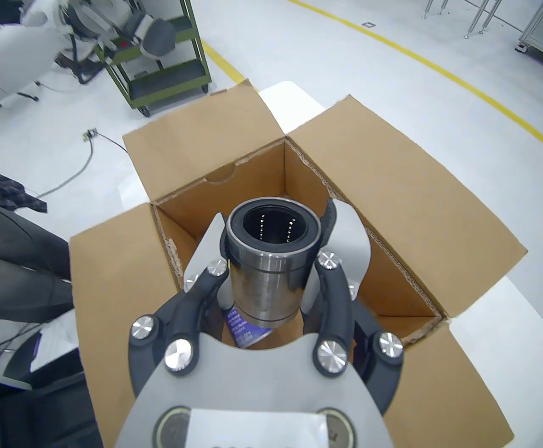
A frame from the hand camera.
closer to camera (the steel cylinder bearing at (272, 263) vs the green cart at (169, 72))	the steel cylinder bearing
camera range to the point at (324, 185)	0.27 m
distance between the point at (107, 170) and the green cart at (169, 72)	0.92 m
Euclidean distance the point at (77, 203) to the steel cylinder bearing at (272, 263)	1.65 m
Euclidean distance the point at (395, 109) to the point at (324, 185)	1.70 m
